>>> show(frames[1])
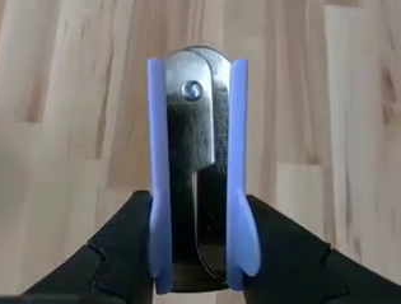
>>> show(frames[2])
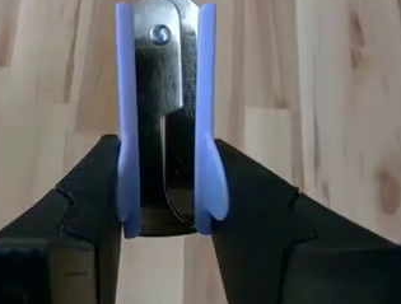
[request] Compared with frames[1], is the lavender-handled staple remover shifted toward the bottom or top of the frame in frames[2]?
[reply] Top.
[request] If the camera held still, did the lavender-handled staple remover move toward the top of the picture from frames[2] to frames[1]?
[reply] No.
